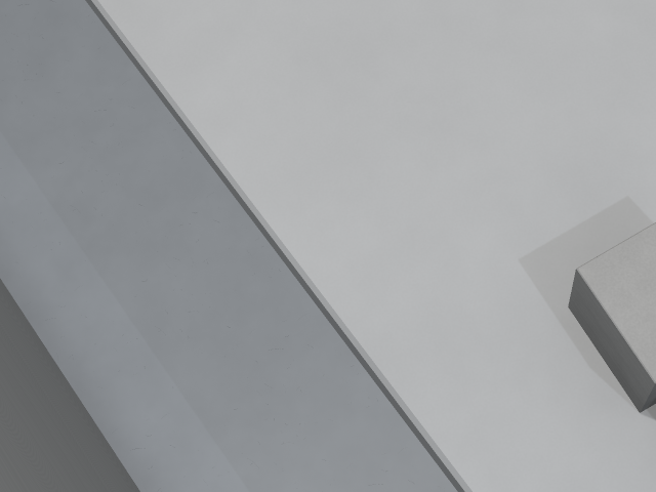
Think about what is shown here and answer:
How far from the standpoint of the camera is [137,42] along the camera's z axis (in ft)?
1.762

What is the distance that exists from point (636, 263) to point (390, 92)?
0.130 metres

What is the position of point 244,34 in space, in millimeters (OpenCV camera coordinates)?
(-34, -86, 533)

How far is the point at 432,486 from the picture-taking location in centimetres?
116.0

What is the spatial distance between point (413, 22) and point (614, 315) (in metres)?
0.158

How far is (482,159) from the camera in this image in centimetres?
50.3

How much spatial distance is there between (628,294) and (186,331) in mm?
835

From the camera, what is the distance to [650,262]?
0.436 metres

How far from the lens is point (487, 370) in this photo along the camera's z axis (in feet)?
1.563

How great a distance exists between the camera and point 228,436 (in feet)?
3.921

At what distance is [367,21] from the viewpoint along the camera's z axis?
52.9cm

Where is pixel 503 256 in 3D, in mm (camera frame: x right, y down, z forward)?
(65, 4, 490)

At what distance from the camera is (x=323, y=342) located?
1.214 m

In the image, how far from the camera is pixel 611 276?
43.6cm

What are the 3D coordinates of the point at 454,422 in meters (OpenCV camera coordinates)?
(0.045, 0.063, 0.471)
